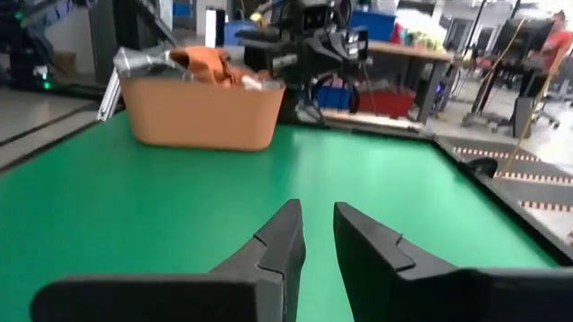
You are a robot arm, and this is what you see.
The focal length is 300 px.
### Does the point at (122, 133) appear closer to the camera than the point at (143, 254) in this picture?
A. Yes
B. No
B

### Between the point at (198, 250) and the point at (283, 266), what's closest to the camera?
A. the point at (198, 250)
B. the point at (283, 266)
B

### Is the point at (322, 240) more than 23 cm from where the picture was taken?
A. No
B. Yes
B

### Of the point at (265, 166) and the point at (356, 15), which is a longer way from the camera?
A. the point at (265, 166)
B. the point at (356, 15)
B

